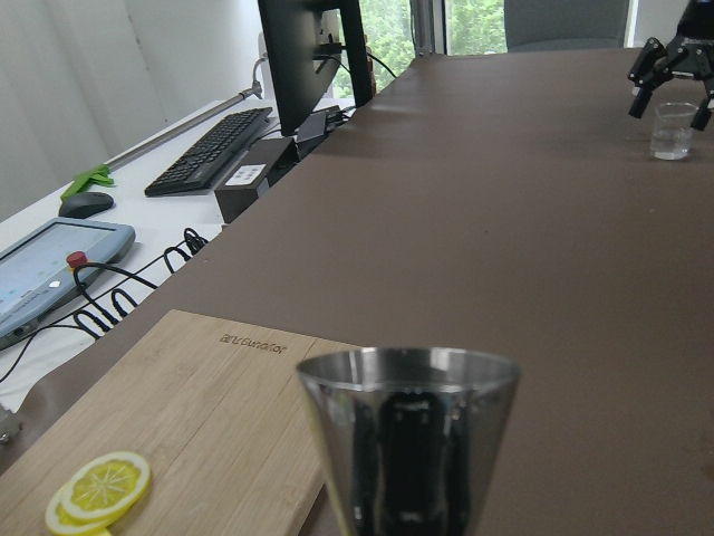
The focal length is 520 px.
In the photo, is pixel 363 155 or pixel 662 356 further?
pixel 363 155

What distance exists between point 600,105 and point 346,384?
85.3cm

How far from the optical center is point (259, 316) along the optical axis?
53.4 centimetres

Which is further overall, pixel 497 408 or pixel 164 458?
pixel 164 458

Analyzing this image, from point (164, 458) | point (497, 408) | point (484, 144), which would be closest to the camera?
point (497, 408)

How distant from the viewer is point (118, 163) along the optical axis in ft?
4.065

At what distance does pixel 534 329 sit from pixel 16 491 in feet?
1.410

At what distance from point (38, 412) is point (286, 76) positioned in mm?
606

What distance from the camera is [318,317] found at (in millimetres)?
518

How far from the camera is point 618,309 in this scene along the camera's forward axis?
0.464 meters

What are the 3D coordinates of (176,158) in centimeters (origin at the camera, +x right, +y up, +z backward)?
(-43.0, 26.9, -123.4)

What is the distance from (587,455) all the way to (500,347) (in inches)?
4.58

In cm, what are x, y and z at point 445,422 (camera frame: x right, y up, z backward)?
(2.2, -3.9, -13.3)

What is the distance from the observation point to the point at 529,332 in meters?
0.459

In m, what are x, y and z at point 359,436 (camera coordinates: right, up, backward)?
(0.001, -0.041, -0.128)

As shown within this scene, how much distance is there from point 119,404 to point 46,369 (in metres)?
0.295

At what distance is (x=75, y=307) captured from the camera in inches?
30.20

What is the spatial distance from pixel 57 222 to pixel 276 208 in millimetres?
505

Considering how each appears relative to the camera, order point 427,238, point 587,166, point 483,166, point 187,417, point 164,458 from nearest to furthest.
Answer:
point 164,458 < point 187,417 < point 427,238 < point 587,166 < point 483,166

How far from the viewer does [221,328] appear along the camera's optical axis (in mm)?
499

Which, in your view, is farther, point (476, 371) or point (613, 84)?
point (613, 84)

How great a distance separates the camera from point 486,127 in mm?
853

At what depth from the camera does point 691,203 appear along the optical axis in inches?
23.02
